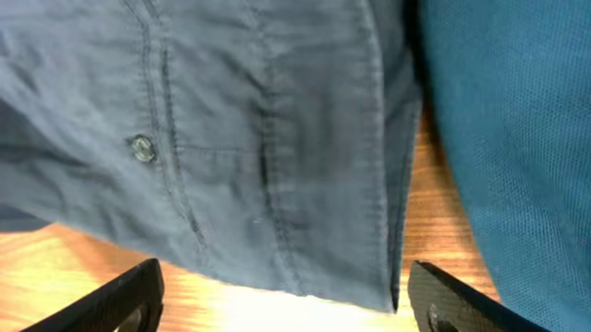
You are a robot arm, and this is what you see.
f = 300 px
Input: In the camera on the hand, the brighter blue shirt seen at (517, 138) is how much up or down from the gripper center line, in centimeters?
Output: 4.0 centimeters up
Input: teleop check: sideways distance from claw to the brighter blue shirt seen at (517, 138), in centimeters?
Output: 7.0 centimeters right
Input: What advance is still needed to bring the fingertips level with the brighter blue shirt seen at (517, 138), in centimeters?
Output: Approx. 1.6 centimeters
